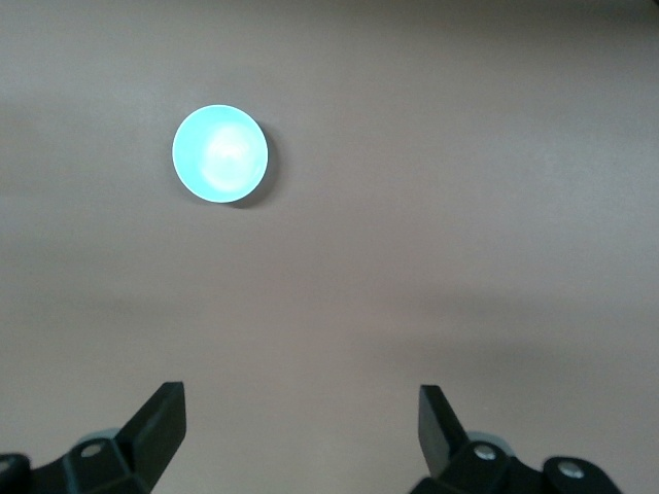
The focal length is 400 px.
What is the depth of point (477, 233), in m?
0.547
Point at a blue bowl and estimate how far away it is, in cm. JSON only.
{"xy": [220, 146], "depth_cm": 53.1}
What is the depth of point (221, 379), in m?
0.584
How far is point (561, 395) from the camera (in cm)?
57.6
